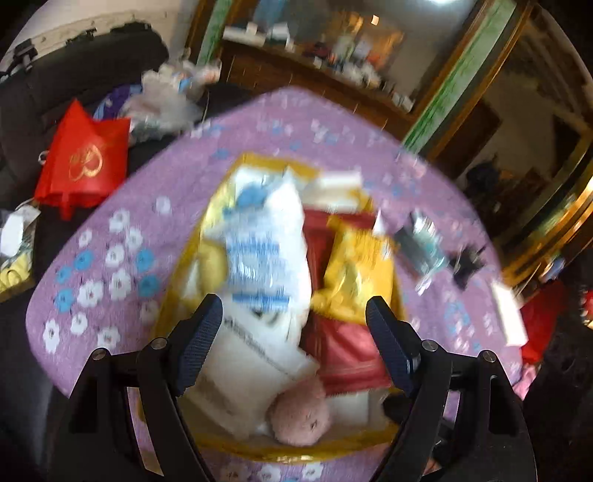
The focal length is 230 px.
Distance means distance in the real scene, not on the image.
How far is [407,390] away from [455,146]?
4.835 m

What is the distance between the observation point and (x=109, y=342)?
4.39 inches

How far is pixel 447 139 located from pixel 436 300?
1263 mm

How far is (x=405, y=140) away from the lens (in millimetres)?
1245

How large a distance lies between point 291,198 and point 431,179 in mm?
688

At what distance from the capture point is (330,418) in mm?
137

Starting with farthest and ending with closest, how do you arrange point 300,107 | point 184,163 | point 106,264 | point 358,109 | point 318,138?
1. point 358,109
2. point 300,107
3. point 318,138
4. point 184,163
5. point 106,264

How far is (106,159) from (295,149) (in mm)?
487

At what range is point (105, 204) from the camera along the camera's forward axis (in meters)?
0.170

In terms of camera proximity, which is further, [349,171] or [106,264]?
[349,171]

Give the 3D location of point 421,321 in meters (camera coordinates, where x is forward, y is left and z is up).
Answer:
(0.254, -0.165, -0.106)

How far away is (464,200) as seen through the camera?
76.1 centimetres

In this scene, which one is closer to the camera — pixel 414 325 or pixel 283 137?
pixel 414 325

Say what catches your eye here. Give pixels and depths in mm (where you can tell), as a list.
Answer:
- purple flowered cloth [110, 237]: 155 mm
- yellow-rimmed box [237, 173]: 256 mm
- red bag [81, 158]
- yellow packet [355, 270]: 153 mm
- pink plush toy [300, 415]: 107 mm
- white-and-blue soft pack [267, 244]: 140 mm

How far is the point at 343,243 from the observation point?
16.3 centimetres

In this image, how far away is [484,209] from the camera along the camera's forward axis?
238.2 centimetres

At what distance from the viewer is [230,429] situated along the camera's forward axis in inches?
3.89

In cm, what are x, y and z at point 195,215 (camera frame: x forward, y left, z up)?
(21.3, 10.1, 2.6)
